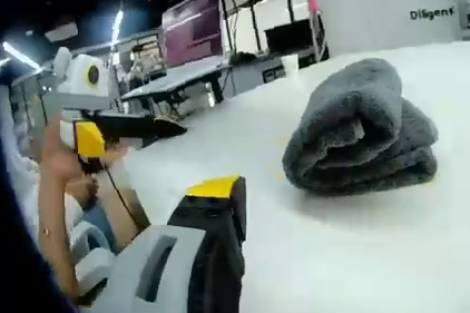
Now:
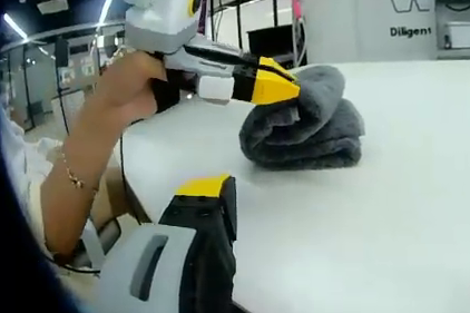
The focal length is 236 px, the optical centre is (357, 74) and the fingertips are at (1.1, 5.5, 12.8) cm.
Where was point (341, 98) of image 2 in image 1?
[401, 99]
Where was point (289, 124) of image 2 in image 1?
[350, 143]
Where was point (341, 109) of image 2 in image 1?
[405, 110]
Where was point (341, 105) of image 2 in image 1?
[403, 107]
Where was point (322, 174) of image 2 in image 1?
[391, 195]
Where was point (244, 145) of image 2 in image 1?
[290, 172]
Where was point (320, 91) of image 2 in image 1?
[386, 97]
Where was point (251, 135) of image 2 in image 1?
[299, 160]
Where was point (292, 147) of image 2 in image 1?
[354, 168]
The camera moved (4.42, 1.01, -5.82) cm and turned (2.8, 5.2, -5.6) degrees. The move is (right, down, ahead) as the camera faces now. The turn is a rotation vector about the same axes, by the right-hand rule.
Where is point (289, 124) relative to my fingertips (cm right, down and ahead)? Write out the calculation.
In image 1: (350, 143)
Lens distortion: too large to triangulate
Depth by eye ≈ 24.0 cm
Right of the camera ≈ -7.3 cm
Down from the camera ≈ 5.3 cm
Offset = (right, down, depth) - fingertips = (-7.3, 5.3, 24.0) - (1.1, 5.5, 12.8) = (-8.4, -0.2, 11.2) cm
Between the fingers? no
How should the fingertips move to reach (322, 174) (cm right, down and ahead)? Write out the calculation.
In image 1: (391, 195)
Lens distortion: too large to triangulate
Depth by eye ≈ 24.7 cm
Right of the camera ≈ -4.0 cm
Down from the camera ≈ 11.3 cm
Offset = (right, down, depth) - fingertips = (-4.0, 11.3, 24.7) - (1.1, 5.5, 12.8) = (-5.1, 5.8, 11.9) cm
Between the fingers? no
